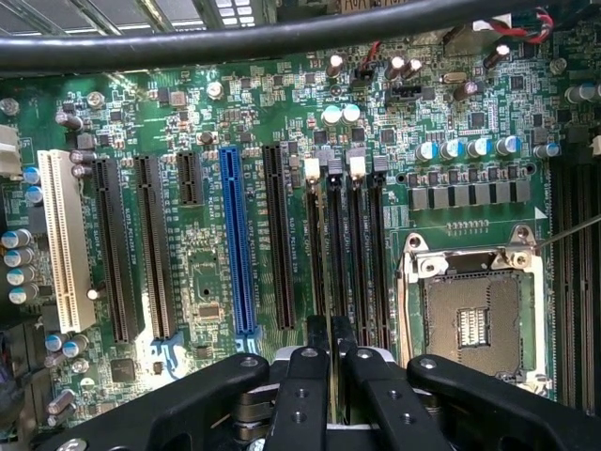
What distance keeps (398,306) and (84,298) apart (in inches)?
6.15

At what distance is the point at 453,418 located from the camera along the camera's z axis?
0.10 meters

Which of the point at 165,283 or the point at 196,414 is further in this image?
the point at 165,283

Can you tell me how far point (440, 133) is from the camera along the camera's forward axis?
7.27 inches

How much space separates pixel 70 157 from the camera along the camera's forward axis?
0.17 metres

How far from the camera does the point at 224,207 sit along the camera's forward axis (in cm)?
18.0

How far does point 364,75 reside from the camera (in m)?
0.17

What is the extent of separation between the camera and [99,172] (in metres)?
0.18

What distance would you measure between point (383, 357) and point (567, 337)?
0.458 ft

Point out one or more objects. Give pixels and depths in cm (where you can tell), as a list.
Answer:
- ram [326, 291]: 18.7 cm
- motherboard [208, 272]: 18.9 cm
- black cable [283, 38]
- CPU socket [470, 320]: 19.0 cm

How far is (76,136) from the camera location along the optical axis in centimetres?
18.1

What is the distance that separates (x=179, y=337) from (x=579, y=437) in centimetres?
16.5

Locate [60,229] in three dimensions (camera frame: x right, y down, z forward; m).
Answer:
(-0.112, 0.000, 0.171)

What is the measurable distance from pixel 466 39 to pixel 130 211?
0.18 meters

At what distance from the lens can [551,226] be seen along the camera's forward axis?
18.9cm

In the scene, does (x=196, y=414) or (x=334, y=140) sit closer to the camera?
(x=196, y=414)

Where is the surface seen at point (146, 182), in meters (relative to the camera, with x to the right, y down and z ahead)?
(-0.073, -0.023, 0.177)
